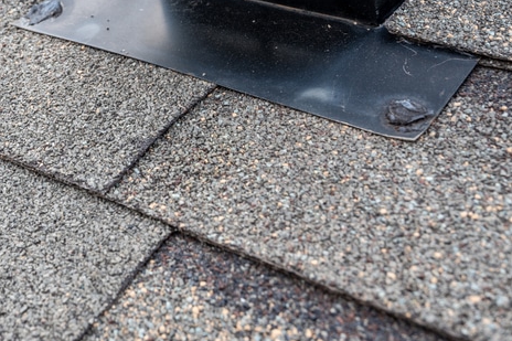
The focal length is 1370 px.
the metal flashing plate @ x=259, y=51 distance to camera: 0.812 m
